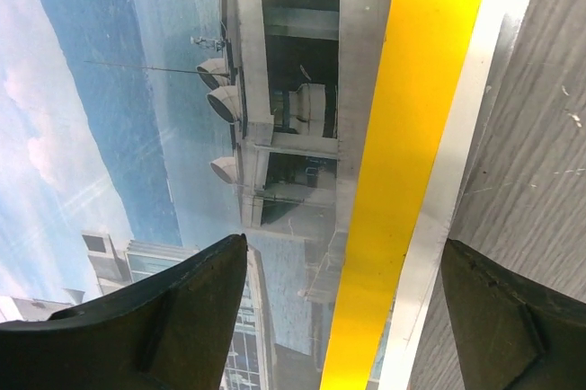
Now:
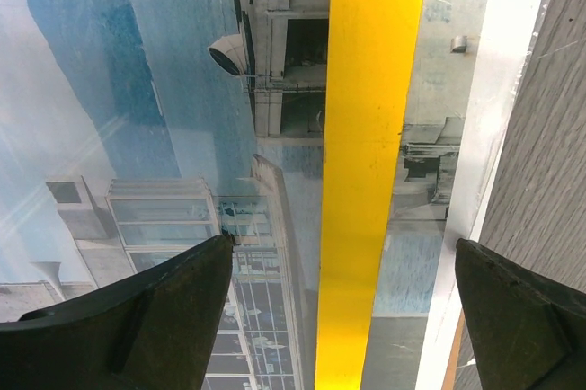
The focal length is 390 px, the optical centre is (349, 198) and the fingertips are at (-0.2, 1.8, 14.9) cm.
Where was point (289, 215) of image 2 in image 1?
[265, 285]
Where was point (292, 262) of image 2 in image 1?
[265, 321]
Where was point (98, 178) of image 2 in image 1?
[120, 237]
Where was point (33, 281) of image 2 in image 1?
[63, 302]
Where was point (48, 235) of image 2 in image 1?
[79, 271]
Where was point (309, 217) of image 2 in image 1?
[280, 289]
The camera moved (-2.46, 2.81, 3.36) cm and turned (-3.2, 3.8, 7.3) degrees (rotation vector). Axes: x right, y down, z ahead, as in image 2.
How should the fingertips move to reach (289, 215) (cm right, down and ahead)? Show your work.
Same point in image 1: (265, 285)
Lens distortion: small
Corrected for the turn = (265, 285) rotated by (3.2, -3.8, -7.3) degrees = (249, 275)
Shift in y = 275 - 215 = 60 px
Pixels from centre = 275 - 198 = 77 px
Depth = (focal length × move down - pixels from centre × move ahead) / shift = (390 × 2.81 - 77 × 3.36) / 60 = (1095.9 - 258.72) / 60 = 837.18 / 60 = 14.0 cm
Right of the camera = (x - centre x) × depth / focal length = (289 - 349) × 14.0 / 390 = -2.2 cm
Down from the camera = (y - centre y) × depth / focal length = (215 - 198) × 14.0 / 390 = 0.6 cm
From the fingertips = (right, down, depth) - fingertips = (-2.2, 0.6, 14.0) - (-0.2, 1.8, 14.9) = (-2.0, -1.2, -0.9) cm
Between the fingers? maybe
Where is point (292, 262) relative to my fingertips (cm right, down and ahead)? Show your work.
Same point in image 1: (265, 321)
Lens distortion: small
Corrected for the turn = (265, 321) rotated by (3.2, -3.8, -7.3) degrees = (254, 310)
Shift in y = 310 - 262 = 48 px
Pixels from centre = 310 - 198 = 112 px
Depth = (focal length × move down - pixels from centre × move ahead) / shift = (390 × 2.81 - 112 × 3.36) / 48 = (1095.9 - 376.32) / 48 = 719.58 / 48 = 15.0 cm
Right of the camera = (x - centre x) × depth / focal length = (292 - 349) × 15.0 / 390 = -2.2 cm
Down from the camera = (y - centre y) × depth / focal length = (262 - 198) × 15.0 / 390 = 2.5 cm
From the fingertips = (right, down, depth) - fingertips = (-2.2, 2.5, 15.0) - (-0.2, 1.8, 14.9) = (-2.0, 0.7, 0.1) cm
Between the fingers? yes
